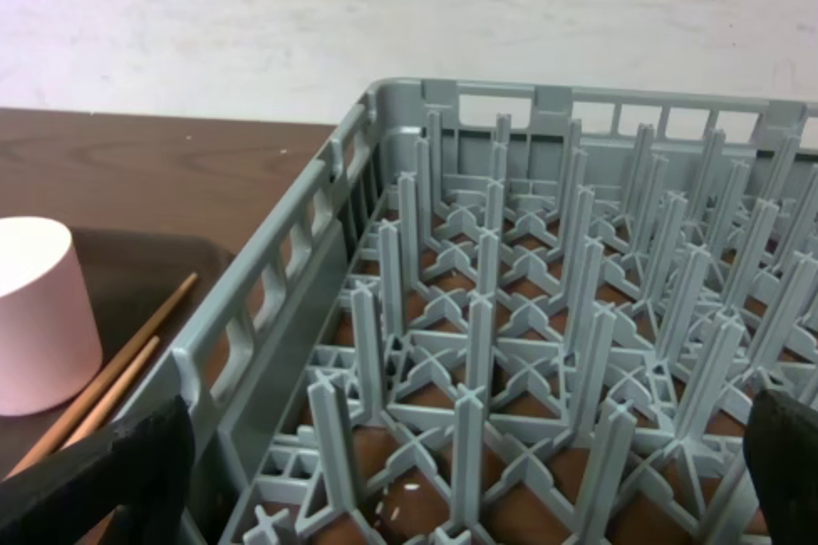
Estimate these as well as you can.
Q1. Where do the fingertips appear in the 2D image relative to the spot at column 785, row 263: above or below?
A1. Below.

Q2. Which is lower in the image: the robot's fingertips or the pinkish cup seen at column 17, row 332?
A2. The robot's fingertips.

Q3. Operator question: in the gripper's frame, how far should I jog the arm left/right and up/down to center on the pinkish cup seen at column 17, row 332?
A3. Left 211 mm, down 72 mm.

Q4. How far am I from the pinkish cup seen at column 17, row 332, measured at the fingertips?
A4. About 261 mm.

